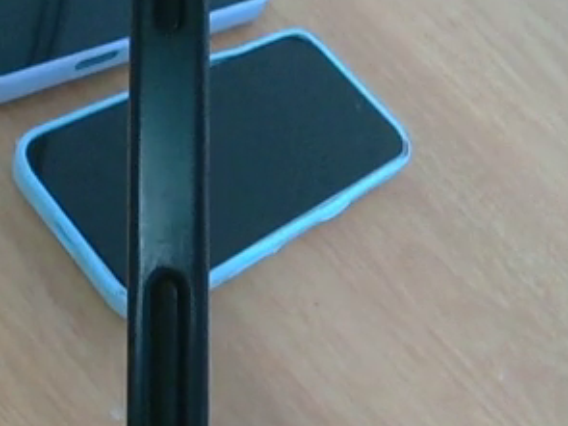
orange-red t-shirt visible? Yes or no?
No.

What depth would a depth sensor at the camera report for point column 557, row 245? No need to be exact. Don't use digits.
Thirty-four centimetres.

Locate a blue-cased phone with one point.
column 272, row 155

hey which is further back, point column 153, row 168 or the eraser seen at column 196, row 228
No eraser visible.

